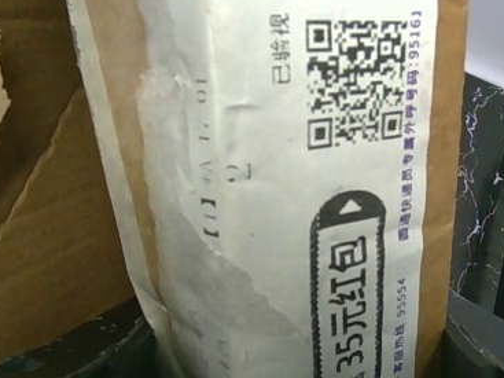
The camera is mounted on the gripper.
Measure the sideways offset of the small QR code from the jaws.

0.008 metres to the right

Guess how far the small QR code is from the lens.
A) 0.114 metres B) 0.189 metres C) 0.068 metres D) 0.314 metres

C) 0.068 metres

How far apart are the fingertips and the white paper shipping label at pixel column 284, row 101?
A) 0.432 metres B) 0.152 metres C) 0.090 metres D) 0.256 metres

C) 0.090 metres

